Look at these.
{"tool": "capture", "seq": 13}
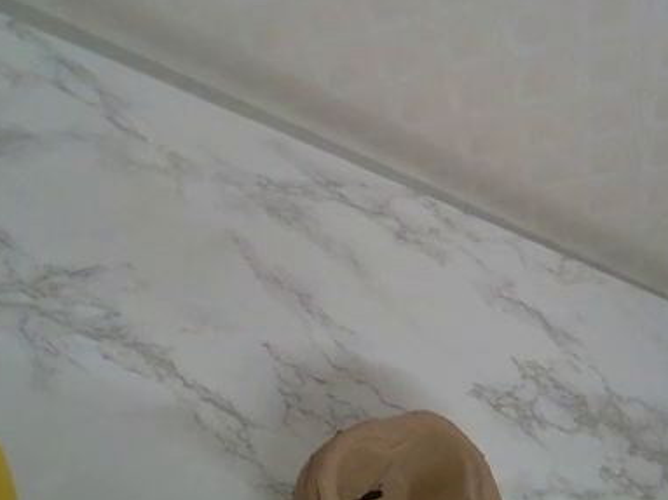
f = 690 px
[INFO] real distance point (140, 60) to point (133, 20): 29 mm
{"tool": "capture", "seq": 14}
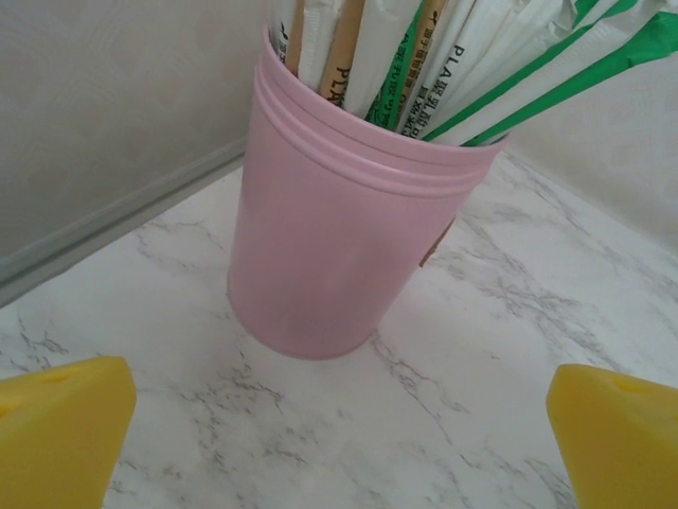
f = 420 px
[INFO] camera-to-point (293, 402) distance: 229 mm
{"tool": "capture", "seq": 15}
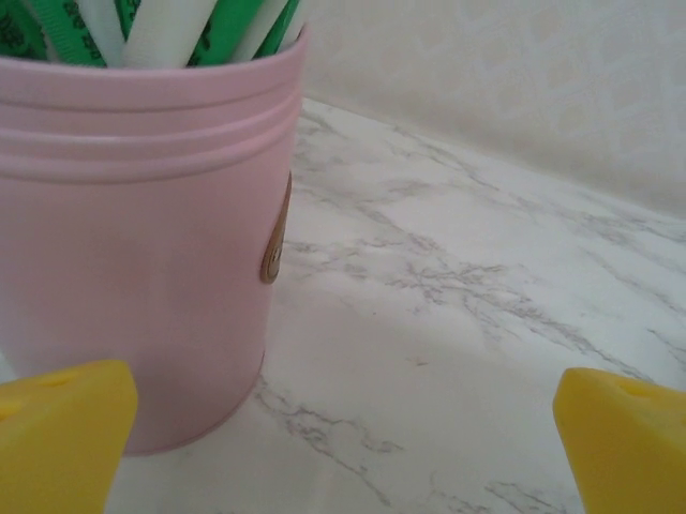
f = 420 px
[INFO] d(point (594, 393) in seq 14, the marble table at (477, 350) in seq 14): 220 mm
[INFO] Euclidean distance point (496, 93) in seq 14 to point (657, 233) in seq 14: 463 mm
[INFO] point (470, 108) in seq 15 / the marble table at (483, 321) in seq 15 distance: 271 mm
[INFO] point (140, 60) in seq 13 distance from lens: 515 mm
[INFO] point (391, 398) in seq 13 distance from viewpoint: 444 mm
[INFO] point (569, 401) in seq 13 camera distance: 513 mm
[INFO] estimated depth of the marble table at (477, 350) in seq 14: 289 mm
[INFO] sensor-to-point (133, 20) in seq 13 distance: 512 mm
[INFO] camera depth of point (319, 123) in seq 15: 412 mm
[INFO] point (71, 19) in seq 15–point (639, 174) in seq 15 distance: 499 mm
